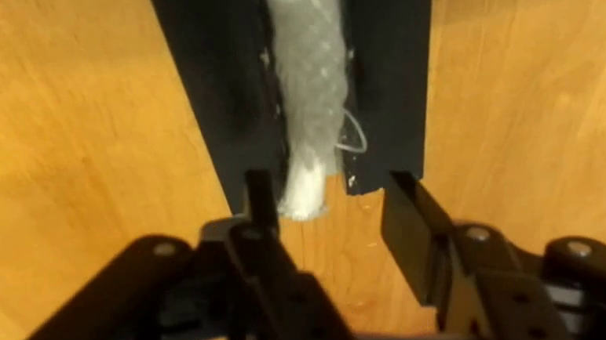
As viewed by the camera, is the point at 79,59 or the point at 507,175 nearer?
the point at 79,59

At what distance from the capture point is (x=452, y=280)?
13.0 cm

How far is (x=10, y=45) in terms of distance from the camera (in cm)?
19.3

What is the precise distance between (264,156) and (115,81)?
0.256ft

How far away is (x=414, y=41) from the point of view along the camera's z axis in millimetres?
156

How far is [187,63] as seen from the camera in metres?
0.146

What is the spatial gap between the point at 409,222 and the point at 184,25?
76mm

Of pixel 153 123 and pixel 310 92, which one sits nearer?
pixel 310 92

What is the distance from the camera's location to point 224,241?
0.129 metres

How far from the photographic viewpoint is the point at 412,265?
0.155 metres

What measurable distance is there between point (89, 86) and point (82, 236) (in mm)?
102

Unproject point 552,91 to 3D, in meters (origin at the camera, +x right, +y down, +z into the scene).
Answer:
(0.111, -0.036, 0.276)

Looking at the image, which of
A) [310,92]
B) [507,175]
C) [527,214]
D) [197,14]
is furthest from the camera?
[527,214]

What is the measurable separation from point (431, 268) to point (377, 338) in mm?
46

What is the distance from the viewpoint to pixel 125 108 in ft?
0.746

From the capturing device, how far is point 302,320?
9.2 cm

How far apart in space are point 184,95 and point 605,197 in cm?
26.0

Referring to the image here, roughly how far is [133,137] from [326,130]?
0.107 metres

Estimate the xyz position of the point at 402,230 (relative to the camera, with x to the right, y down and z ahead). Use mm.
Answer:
(26, 16, 161)

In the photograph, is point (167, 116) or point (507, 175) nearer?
point (167, 116)

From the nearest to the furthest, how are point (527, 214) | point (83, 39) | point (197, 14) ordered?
point (197, 14), point (83, 39), point (527, 214)

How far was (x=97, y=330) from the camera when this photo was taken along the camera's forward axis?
91 mm

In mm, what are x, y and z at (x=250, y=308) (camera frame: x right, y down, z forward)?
(-9, 24, 102)
